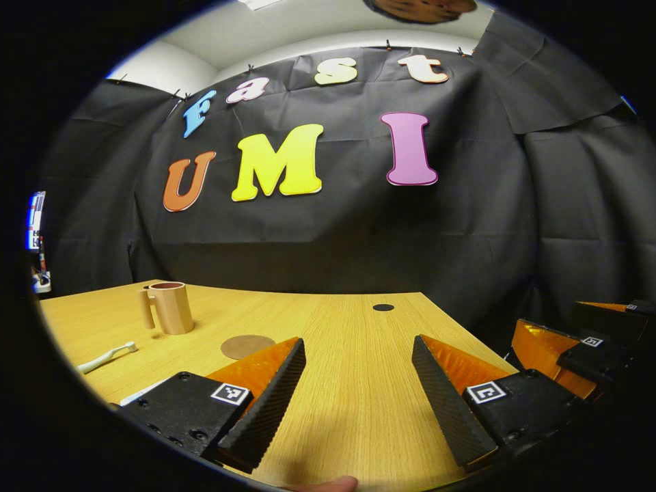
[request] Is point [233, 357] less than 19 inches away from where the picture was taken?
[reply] Yep.
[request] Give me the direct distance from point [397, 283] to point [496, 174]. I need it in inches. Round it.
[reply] The distance is about 20 inches.
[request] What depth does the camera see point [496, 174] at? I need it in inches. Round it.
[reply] About 20 inches.
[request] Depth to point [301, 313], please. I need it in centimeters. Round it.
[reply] It's about 47 centimeters away.
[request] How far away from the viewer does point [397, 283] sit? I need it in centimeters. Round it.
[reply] The camera is 59 centimeters from point [397, 283].
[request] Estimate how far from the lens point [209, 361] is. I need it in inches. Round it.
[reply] The camera is 10 inches from point [209, 361].
